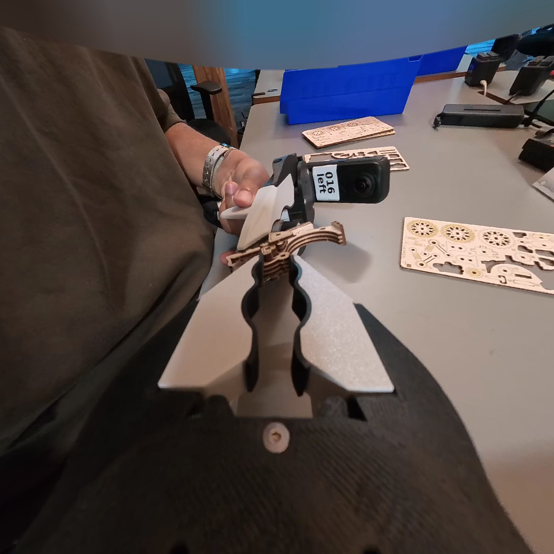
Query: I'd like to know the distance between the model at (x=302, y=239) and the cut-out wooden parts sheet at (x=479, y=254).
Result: They're about 21.3 centimeters apart.
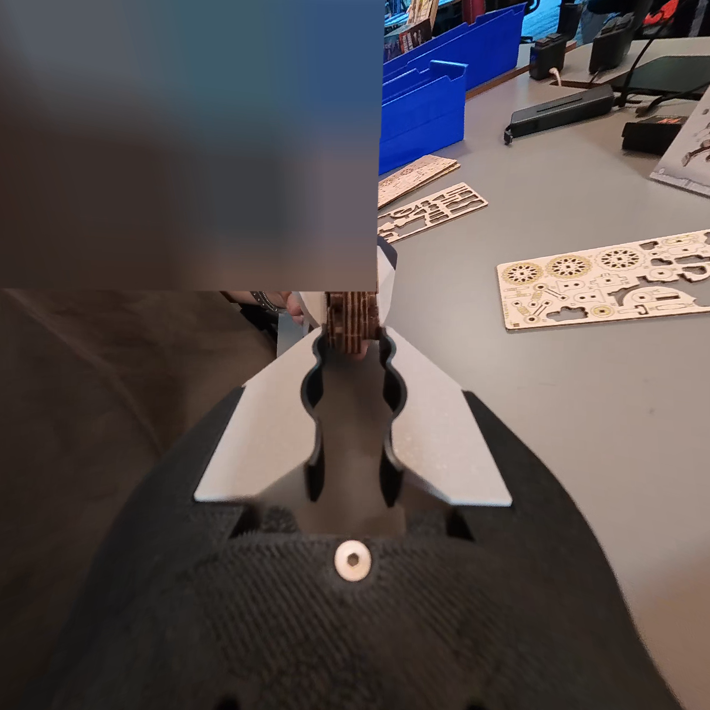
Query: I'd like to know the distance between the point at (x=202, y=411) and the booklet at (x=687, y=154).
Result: They're about 49.0 centimeters apart.
